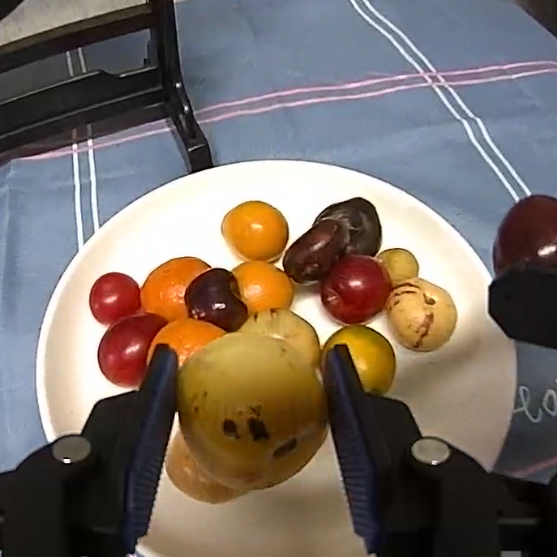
When the yellow fruit @ [250, 413] is moved to the plate @ [441, 399], does it go right or left in the photo?

right

Is the yellow fruit @ [250, 413] a place that the plate @ [441, 399] reaches by moving closer to the camera or farther from the camera?

closer

Is the width of the yellow fruit @ [250, 413] shorter than 80 millimetres? (Y/N)

Y

